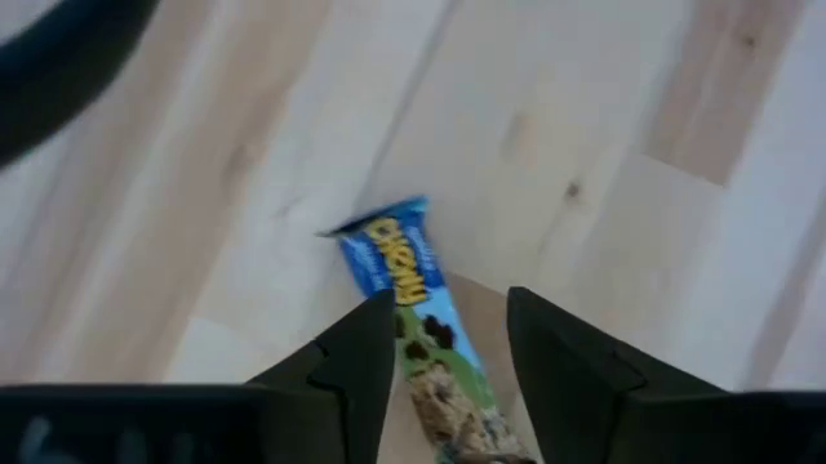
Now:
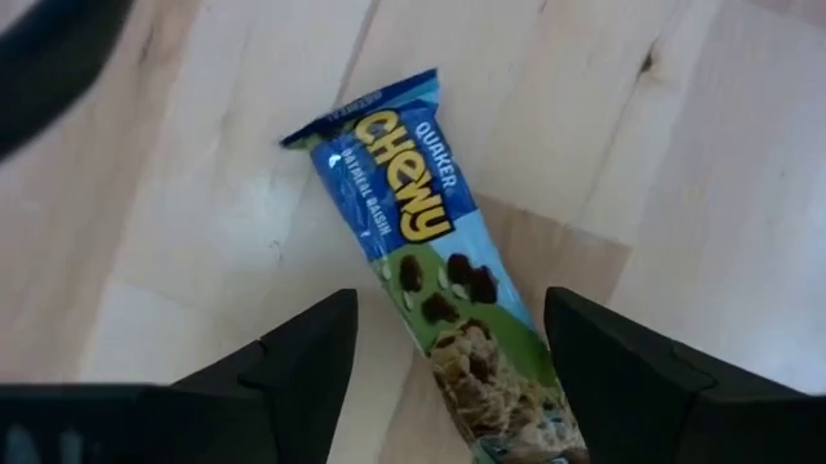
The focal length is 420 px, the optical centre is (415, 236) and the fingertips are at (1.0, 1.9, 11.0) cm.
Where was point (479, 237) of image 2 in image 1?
[446, 305]
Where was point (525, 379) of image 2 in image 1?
[471, 402]
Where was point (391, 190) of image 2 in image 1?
[390, 270]
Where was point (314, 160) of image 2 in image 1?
[340, 247]
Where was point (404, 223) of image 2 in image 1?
[396, 293]
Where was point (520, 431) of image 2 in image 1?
[467, 438]
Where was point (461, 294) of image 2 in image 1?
[431, 342]
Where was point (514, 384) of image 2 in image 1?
[464, 405]
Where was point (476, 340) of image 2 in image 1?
[440, 374]
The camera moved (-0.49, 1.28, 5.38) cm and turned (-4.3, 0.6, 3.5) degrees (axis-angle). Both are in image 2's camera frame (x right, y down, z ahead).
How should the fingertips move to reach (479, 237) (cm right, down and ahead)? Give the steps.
Match in image 1: (446, 305)
Lens distortion: small
With the camera's turn undone = (446, 305) rotated by (4.3, -0.6, -3.5) degrees = (444, 271)
Parallax in x = 444 - 479 = -35 px
Pixels from centre = 444 - 415 = 29 px
Depth = (focal length · move right - pixels from centre · move ahead) / parallax = (420 · (-0.49) - 29 · 5.38) / (-35) = (-205.8 - 156.02) / (-35) = -361.82 / (-35) = 10.3 cm
Right of the camera = (x - centre x) · depth / focal length = (479 - 415) · 10.3 / 420 = 1.6 cm
Down from the camera = (y - centre y) · depth / focal length = (237 - 236) · 10.3 / 420 = 0.0 cm
From the fingertips = (right, down, depth) - fingertips = (1.6, 0.0, 10.3) - (1.0, 1.9, 11.0) = (0.6, -1.9, -0.7) cm
If I closed now, would that point be between the fingertips? no
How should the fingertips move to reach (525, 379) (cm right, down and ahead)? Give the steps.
Match in image 1: (471, 402)
Lens distortion: small
With the camera's turn undone = (471, 402) rotated by (4.3, -0.6, -3.5) degrees = (474, 363)
Parallax in x = 474 - 525 = -51 px
Pixels from centre = 474 - 415 = 59 px
Depth = (focal length · move right - pixels from centre · move ahead) / parallax = (420 · (-0.49) - 59 · 5.38) / (-51) = (-205.8 - 317.42) / (-51) = -523.22 / (-51) = 10.3 cm
Right of the camera = (x - centre x) · depth / focal length = (525 - 415) · 10.3 / 420 = 2.7 cm
Down from the camera = (y - centre y) · depth / focal length = (379 - 236) · 10.3 / 420 = 3.5 cm
From the fingertips = (right, down, depth) - fingertips = (2.7, 3.5, 10.3) - (1.0, 1.9, 11.0) = (1.7, 1.6, -0.7) cm
If I closed now, would that point be between the fingertips? maybe
